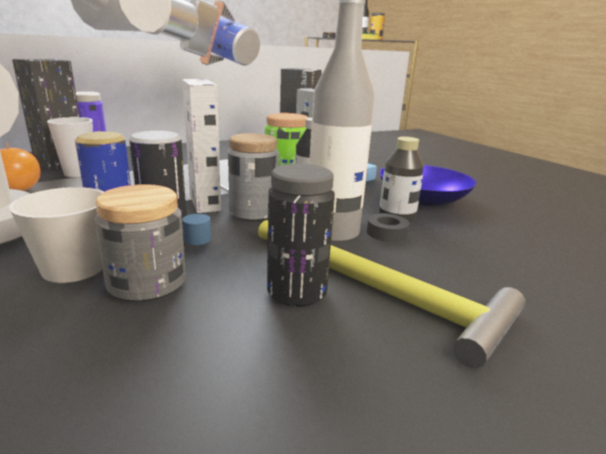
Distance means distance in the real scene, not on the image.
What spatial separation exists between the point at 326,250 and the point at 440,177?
1.530ft

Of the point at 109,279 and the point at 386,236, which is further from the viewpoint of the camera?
the point at 386,236

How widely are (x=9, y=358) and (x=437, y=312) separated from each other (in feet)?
1.210

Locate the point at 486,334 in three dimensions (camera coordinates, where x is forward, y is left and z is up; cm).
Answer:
(34.4, -15.1, -8.8)

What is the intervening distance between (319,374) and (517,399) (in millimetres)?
148

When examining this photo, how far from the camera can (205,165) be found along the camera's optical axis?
60.1cm

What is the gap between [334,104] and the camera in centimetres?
49.2

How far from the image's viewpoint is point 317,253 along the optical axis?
1.267 feet

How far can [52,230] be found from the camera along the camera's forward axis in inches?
15.57

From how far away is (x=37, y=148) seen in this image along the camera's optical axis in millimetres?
796

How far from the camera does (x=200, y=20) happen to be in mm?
789

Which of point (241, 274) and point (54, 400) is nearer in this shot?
point (54, 400)

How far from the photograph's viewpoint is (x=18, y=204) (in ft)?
1.386

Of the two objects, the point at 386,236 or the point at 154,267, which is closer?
the point at 154,267

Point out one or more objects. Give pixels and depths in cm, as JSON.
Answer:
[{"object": "box", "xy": [45, 102], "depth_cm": 75.3}, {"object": "jar", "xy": [250, 174], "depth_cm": 57.2}, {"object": "cup", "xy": [66, 141], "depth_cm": 72.7}, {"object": "can", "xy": [236, 42], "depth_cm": 82.4}]

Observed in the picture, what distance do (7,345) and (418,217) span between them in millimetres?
541

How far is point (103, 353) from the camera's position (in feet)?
1.099

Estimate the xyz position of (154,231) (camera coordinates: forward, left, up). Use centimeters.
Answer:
(37.8, 13.6, -0.4)
